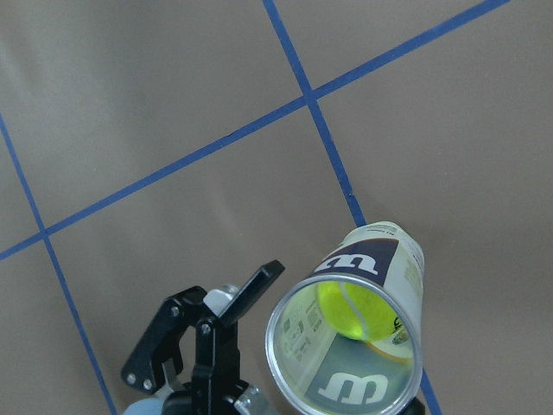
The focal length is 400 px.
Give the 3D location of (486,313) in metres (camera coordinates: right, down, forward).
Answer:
(0.188, 0.096, 0.355)

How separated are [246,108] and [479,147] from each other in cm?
22.0

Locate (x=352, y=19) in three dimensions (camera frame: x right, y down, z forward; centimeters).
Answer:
(6.9, -16.9, 36.1)

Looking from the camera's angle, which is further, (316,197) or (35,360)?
(35,360)

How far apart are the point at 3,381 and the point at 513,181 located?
0.707 meters

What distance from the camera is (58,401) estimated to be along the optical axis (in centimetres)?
55.0

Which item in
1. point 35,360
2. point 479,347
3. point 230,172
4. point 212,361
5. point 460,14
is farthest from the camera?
point 35,360

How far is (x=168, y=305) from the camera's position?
0.198 m

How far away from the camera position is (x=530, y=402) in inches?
13.82

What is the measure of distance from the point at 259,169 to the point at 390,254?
0.219 meters

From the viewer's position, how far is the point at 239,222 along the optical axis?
16.73 inches

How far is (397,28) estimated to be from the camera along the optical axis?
1.149 ft

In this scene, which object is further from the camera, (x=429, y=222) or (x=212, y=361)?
(x=429, y=222)

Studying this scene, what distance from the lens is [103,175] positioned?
1.562 feet

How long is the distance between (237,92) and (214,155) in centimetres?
7.0

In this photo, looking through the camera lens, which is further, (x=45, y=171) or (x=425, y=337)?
(x=45, y=171)

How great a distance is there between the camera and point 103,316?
1.655 feet

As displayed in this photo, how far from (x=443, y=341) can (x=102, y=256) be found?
0.395 metres

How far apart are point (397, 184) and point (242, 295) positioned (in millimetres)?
224

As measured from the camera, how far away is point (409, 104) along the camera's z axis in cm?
35.4

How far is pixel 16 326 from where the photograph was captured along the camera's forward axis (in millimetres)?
558

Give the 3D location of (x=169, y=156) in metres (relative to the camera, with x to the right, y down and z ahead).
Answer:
(-0.118, -0.056, 0.443)

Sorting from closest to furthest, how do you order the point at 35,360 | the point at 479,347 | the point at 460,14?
the point at 460,14 < the point at 479,347 < the point at 35,360
